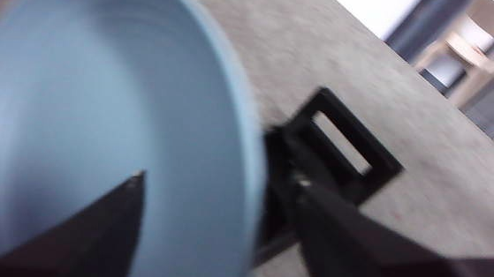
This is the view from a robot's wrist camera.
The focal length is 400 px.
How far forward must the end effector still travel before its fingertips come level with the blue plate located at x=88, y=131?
7.9 centimeters ahead.
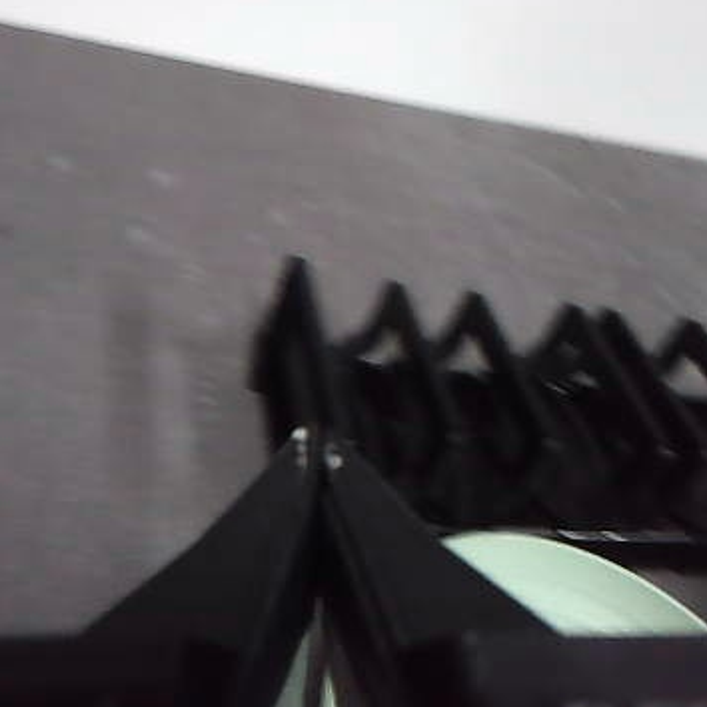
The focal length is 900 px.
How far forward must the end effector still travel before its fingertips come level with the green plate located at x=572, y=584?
21.4 centimeters ahead.
